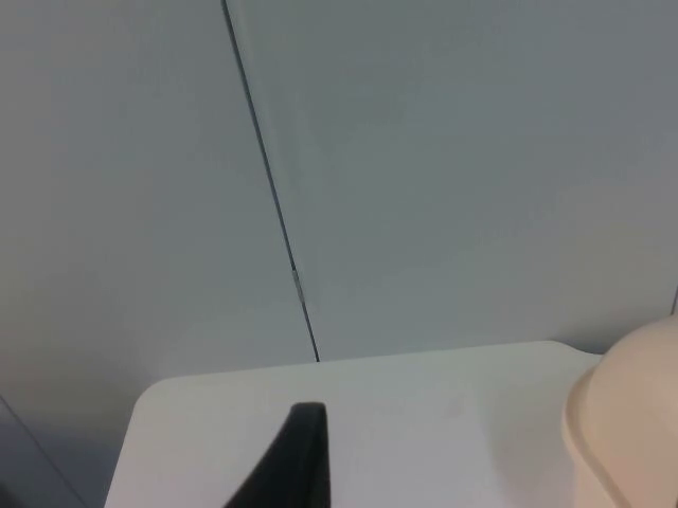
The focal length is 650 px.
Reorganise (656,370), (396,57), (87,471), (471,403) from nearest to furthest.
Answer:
(656,370), (396,57), (471,403), (87,471)

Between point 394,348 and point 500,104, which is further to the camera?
point 394,348

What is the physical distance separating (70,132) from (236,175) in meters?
0.140

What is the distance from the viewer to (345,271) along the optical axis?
0.663 meters

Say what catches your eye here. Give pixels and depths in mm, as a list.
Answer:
- grey partition wall (424, 159): 574 mm

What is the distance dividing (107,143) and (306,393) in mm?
343

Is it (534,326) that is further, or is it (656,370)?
(534,326)

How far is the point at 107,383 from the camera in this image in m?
0.775

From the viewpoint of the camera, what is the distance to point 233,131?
54.9cm

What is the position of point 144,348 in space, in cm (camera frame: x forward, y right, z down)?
(73.5, -22.4, 9.4)

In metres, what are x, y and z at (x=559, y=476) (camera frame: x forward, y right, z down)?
(0.610, 0.202, 0.197)

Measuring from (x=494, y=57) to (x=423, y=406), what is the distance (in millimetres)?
365

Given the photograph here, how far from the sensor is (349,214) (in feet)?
2.010

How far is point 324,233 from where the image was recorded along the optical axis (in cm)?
62.8

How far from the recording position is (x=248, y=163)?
1.873 ft

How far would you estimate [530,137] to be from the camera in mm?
562

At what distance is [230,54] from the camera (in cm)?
50.2

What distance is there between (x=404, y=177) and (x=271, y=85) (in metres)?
0.145
